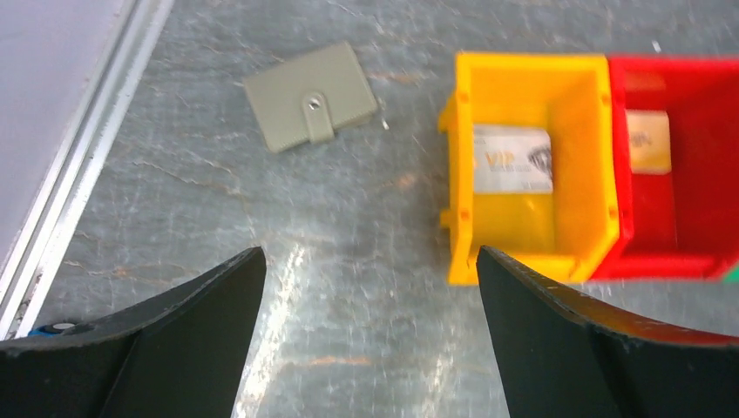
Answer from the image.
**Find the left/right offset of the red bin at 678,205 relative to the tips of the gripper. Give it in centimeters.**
28.9 centimeters to the right

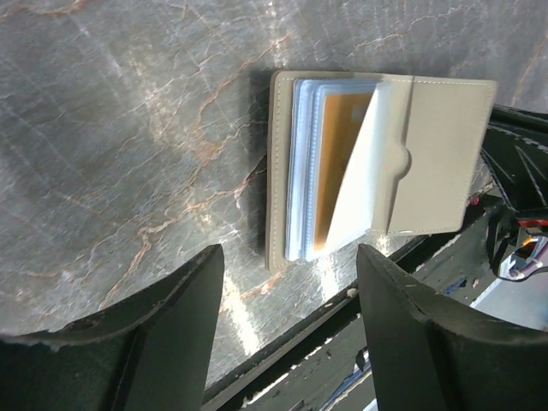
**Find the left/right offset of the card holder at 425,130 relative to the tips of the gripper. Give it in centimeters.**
8.2 centimeters to the right

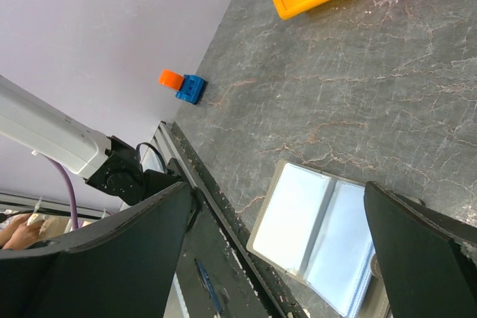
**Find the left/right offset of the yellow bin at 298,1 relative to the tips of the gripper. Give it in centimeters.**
2.5 centimeters to the right

